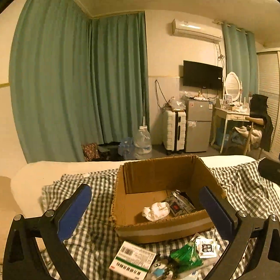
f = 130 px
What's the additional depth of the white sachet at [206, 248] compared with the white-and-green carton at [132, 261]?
2.0 in.

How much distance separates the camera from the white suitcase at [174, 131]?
70.3 in.

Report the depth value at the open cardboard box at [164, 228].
9.1 in.

